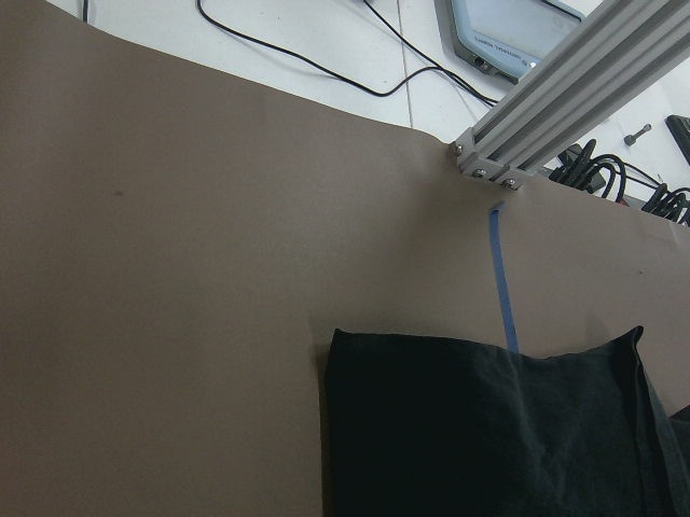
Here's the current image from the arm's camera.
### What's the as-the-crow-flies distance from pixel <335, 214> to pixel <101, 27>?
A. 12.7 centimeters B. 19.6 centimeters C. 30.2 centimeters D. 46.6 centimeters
C

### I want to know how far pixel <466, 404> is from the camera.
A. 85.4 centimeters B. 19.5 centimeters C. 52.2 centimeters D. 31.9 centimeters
D

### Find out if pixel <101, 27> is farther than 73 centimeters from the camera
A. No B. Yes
A

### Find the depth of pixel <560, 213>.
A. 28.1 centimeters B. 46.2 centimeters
B

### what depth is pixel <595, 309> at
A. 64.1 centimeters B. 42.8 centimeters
B

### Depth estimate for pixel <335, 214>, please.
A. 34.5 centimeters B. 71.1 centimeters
A

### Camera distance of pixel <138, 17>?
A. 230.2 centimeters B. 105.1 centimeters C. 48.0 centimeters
C

